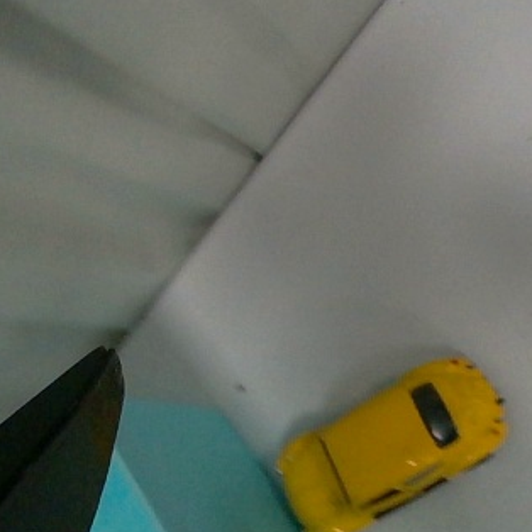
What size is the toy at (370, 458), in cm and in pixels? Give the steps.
Actual size ≈ 10.2 cm
Edge pixels: (290, 504), (493, 389)
Apparent size = √((493 - 290)² + (504 - 389)²) = 233 px
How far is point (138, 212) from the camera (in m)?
0.339
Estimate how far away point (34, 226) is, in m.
0.290
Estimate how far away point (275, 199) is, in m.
0.374
